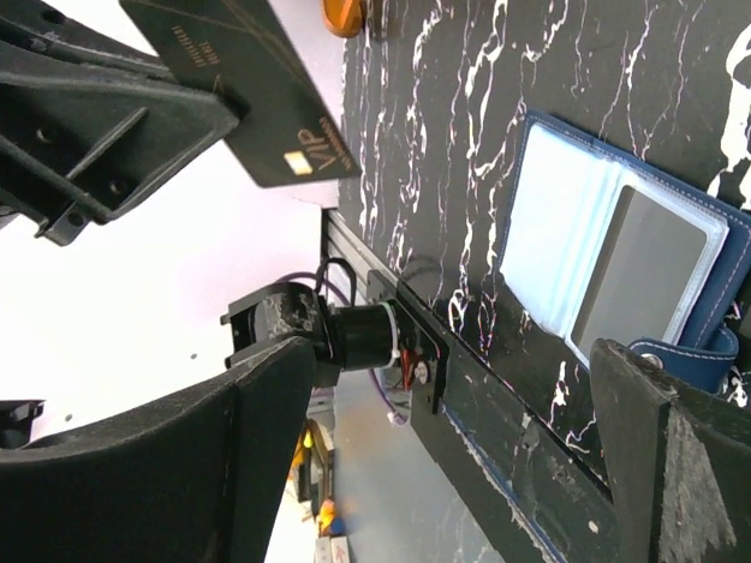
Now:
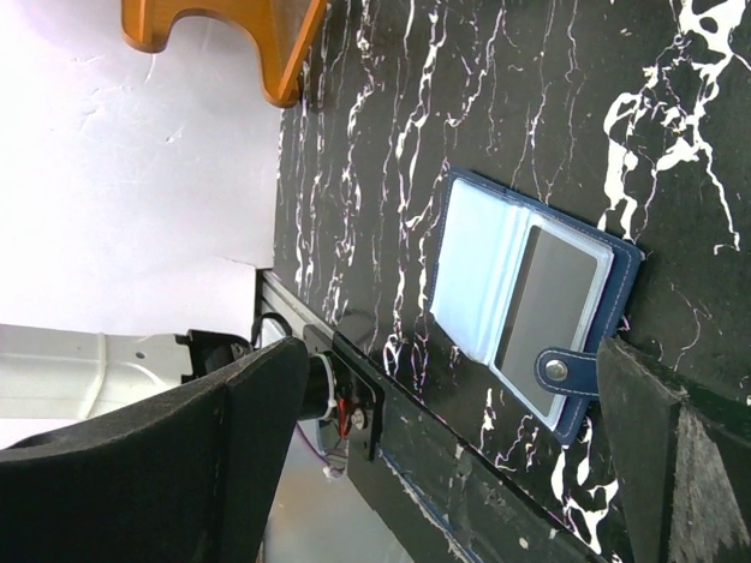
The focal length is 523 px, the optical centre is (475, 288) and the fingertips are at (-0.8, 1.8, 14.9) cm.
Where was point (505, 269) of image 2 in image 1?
[588, 233]
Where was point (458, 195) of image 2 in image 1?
[535, 142]
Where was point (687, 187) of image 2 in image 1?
out of view
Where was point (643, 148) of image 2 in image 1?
out of view
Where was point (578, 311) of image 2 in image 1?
[677, 293]
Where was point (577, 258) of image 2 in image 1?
[680, 229]
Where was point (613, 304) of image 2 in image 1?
[722, 288]
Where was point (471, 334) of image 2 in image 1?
[545, 303]
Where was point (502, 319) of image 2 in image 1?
[582, 291]
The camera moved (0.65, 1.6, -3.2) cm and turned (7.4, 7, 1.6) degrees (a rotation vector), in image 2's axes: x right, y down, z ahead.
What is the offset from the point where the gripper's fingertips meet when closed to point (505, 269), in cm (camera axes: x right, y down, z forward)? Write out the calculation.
In image 1: (588, 233)
Lens distortion: small
Corrected for the turn = (588, 233) rotated by (-7.4, -7, -1.6) degrees = (521, 299)
Disparity in y = 299 − 269 = 30 px
Pixels from centre = 299 − 288 = 11 px
Depth = (focal length × move down − pixels from centre × move ahead) ÷ disparity = (523 × 1.6 − 11 × (-3.2)) ÷ 30 = (836.8 − (-35.2)) ÷ 30 = 872 ÷ 30 = 29.1 cm
Right of the camera = (x − centre x) × depth ÷ focal length = (505 − 475) × 29.1 ÷ 523 = 1.7 cm
Down from the camera = (y − centre y) × depth ÷ focal length = (269 − 288) × 29.1 ÷ 523 = -1.1 cm
From the fingertips = (right, down, depth) − fingertips = (1.7, -1.1, 29.1) − (-0.8, 1.8, 14.9) = (2.5, -2.9, 14.2) cm
Between the fingers? no
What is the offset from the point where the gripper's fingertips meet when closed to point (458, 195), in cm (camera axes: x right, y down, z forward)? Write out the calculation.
In image 1: (535, 142)
Lens distortion: small
Corrected for the turn = (535, 142) rotated by (-7.4, -7, -1.6) degrees = (467, 213)
Disparity in y = 213 − 195 = 18 px
Pixels from centre = 213 − 288 = -75 px
Depth = (focal length × move down − pixels from centre × move ahead) ÷ disparity = (523 × 1.6 − (-75) × (-3.2)) ÷ 18 = (836.8 − 240) ÷ 18 = 596.8 ÷ 18 = 33.2 cm
Right of the camera = (x − centre x) × depth ÷ focal length = (458 − 475) × 33.2 ÷ 523 = -1.1 cm
Down from the camera = (y − centre y) × depth ÷ focal length = (195 − 288) × 33.2 ÷ 523 = -5.9 cm
From the fingertips = (right, down, depth) − fingertips = (-1.1, -5.9, 33.2) − (-0.8, 1.8, 14.9) = (-0.3, -7.7, 18.3) cm
Between the fingers? no
